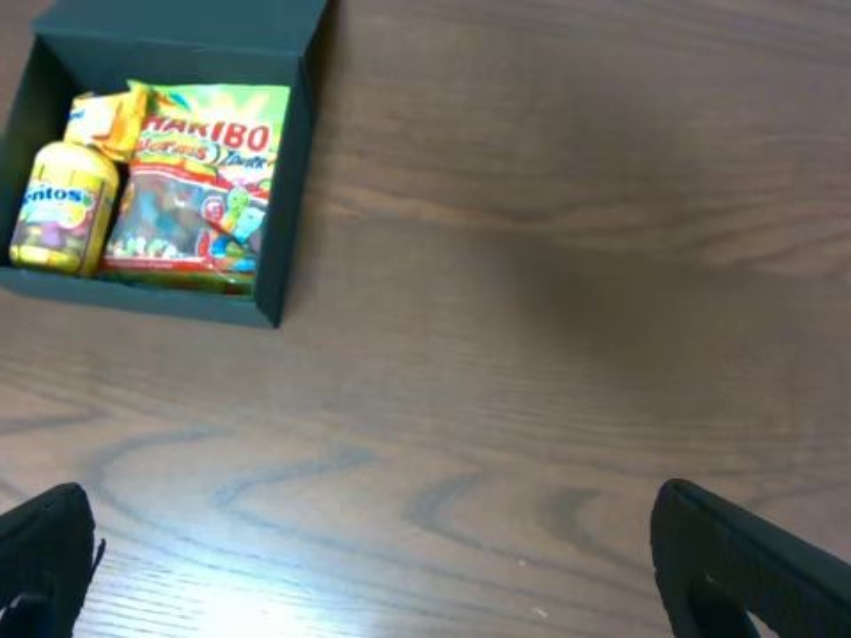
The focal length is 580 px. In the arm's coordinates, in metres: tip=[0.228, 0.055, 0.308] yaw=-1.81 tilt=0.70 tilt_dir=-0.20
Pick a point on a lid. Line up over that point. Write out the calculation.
Lid: at (272, 32)
Spot straight below the gripper: (378, 490)
Offset right in the picture ≈ -0.076 m
Offset up in the picture ≈ 0.313 m
Picture right, in the arm's axes = (cos(yaw), sin(yaw)) = (cos(-1.81), sin(-1.81)) = (-0.237, -0.972)
Picture up, in the arm's axes = (-sin(yaw), cos(yaw)) = (0.972, -0.237)
Move = offset right * picture right + offset up * picture up = -0.076 * (-0.237, -0.972) + 0.313 * (0.972, -0.237) = (0.322, 0.000) m
Target = tip + move = (0.228, 0.055) + (0.322, 0.000) = (0.550, 0.055) m
Distance to move = sqrt(0.322^2 + 0.000^2) = 0.322 m
Lined up to begin with (within 0.02 m)? 0.322 >= 0.02, so no
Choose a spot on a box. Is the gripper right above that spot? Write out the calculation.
Box: at (153, 41)
Spot straight below the gripper: (378, 490)
Offset right in the picture ≈ -0.159 m
Offset up in the picture ≈ 0.301 m
Picture right, in the arm's axes = (cos(yaw), sin(yaw)) = (cos(-1.81), sin(-1.81)) = (-0.237, -0.972)
Picture up, in the arm's axes = (-sin(yaw), cos(yaw)) = (0.972, -0.237)
Move = offset right * picture right + offset up * picture up = -0.159 * (-0.237, -0.972) + 0.301 * (0.972, -0.237) = (0.330, 0.083) m
Target = tip + move = (0.228, 0.055) + (0.330, 0.083) = (0.558, 0.138) m
Distance to move = sqrt(0.330^2 + 0.083^2) = 0.340 m
Lined up (within 0.02 m)? 0.340 >= 0.02, so no
